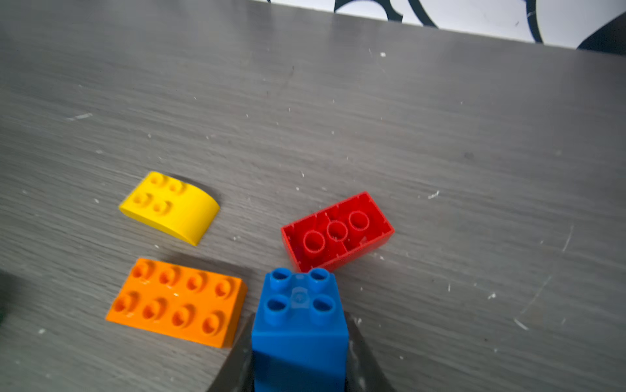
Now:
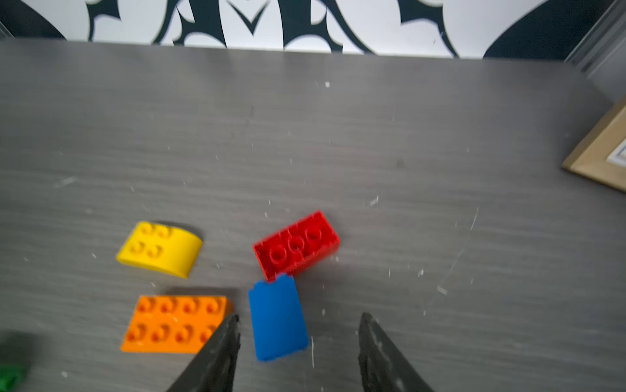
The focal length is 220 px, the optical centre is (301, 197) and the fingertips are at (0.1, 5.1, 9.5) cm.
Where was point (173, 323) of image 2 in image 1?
[172, 298]
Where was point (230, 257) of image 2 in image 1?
[249, 231]
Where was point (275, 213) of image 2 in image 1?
[308, 189]
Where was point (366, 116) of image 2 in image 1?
[429, 94]
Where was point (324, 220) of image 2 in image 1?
[373, 205]
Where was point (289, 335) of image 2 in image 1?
[324, 351]
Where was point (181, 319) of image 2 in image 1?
[183, 296]
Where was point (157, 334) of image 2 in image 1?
[151, 309]
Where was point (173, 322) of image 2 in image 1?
[173, 297]
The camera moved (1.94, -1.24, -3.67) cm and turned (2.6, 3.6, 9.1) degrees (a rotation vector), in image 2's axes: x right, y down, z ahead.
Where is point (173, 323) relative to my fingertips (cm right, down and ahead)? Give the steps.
Same point in image 1: (172, 298)
Lens distortion: small, but non-square pixels can throw off triangulation
Depth ≈ 14.1 cm
Right of the camera ≈ -8.2 cm
Down from the camera ≈ 7.5 cm
From the fingertips = (right, down, depth) - fingertips = (-8.2, 7.5, 14.1) - (0.1, 5.1, 9.5) = (-8.3, 2.4, 4.6) cm
Between the fingers? no
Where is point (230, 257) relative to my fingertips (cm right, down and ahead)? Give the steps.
Same point in image 1: (249, 231)
Lens distortion: small
Without the rotation = (249, 231) rotated by (-2.6, -3.6, -9.1) degrees = (241, 251)
Parallax in x = 241 - 230 = 11 px
Pixels from centre = 241 - 301 = -60 px
Depth = (focal length × move right - pixels from centre × move ahead) / parallax = (220 × 1.94 - (-60) × (-3.67)) / 11 = (426.8 - 220.2) / 11 = 206.6 / 11 = 18.8 cm
Right of the camera ≈ -6.1 cm
Down from the camera ≈ 4.8 cm
From the fingertips = (right, down, depth) - fingertips = (-6.1, 4.8, 18.8) - (0.1, 5.1, 9.5) = (-6.2, -0.3, 9.3) cm
Between the fingers? no
